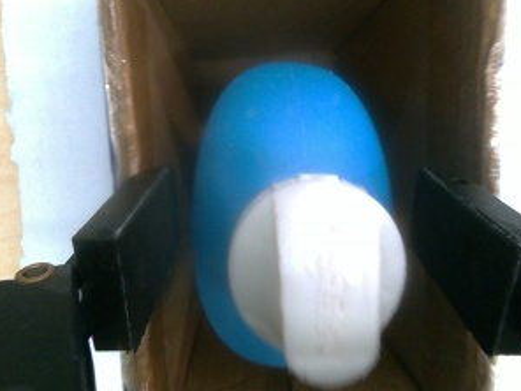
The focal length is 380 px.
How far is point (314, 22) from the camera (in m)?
0.178
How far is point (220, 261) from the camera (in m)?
0.084
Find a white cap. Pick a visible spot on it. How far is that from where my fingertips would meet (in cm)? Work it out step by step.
Where the fingertips would meet: at (289, 205), depth ≈ 11.4 cm
White cap: at (317, 250), depth ≈ 6.3 cm
Ahead = object depth - fingertip depth = 6.3 - 11.4 = -5.1 cm
Right of the fingertips ≈ 0.0 cm
Down from the fingertips ≈ 0.4 cm
Straight-line distance = sqrt(ahead^2 + right^2 + down^2) = sqrt((-5.1)^2 + 0.0^2 + 0.4^2) = 5.1 cm
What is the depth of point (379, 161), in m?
0.093
